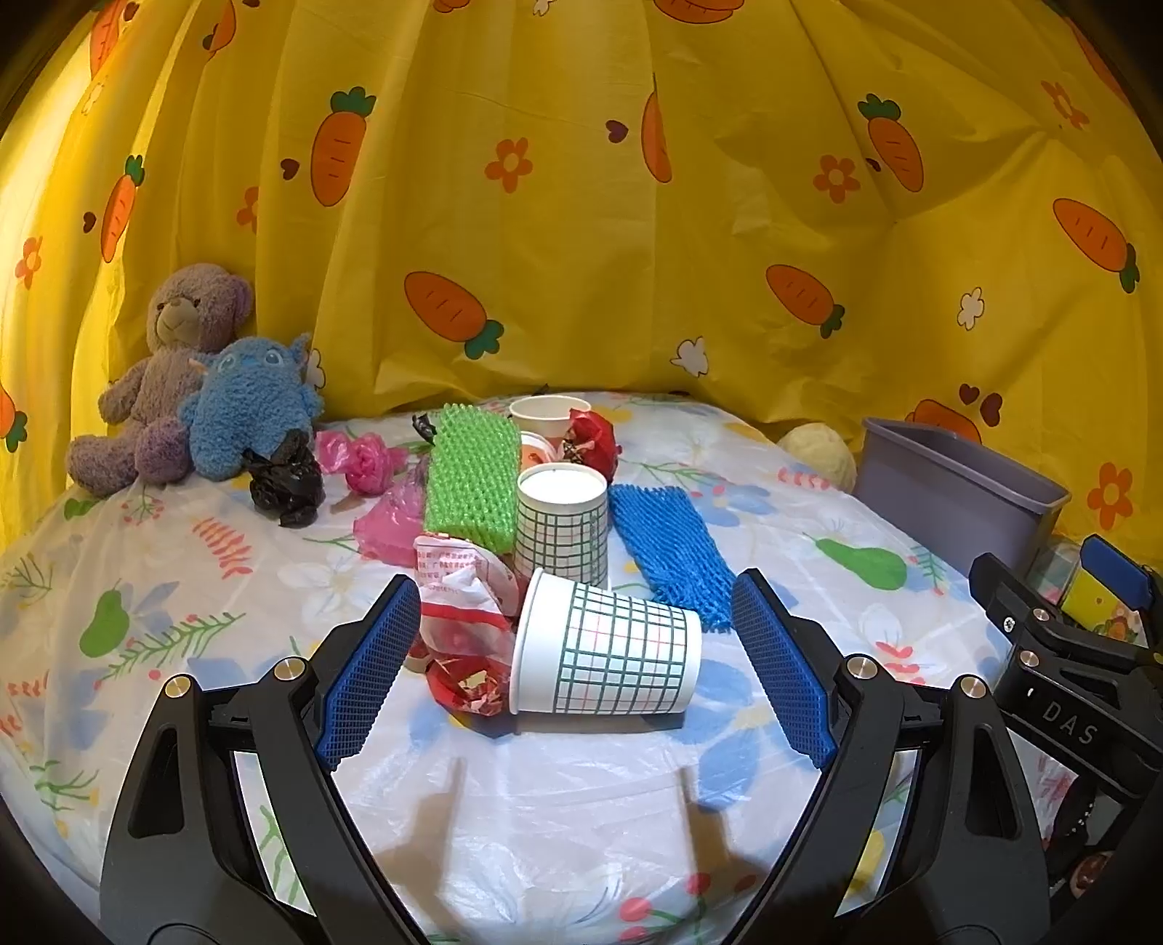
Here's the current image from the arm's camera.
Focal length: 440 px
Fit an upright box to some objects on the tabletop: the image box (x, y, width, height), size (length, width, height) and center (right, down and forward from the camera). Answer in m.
1. checkered paper cup: [510, 569, 191, 146]; [0.079, 0.039, 0.062]; [0.011, 0.086, 0.183] m

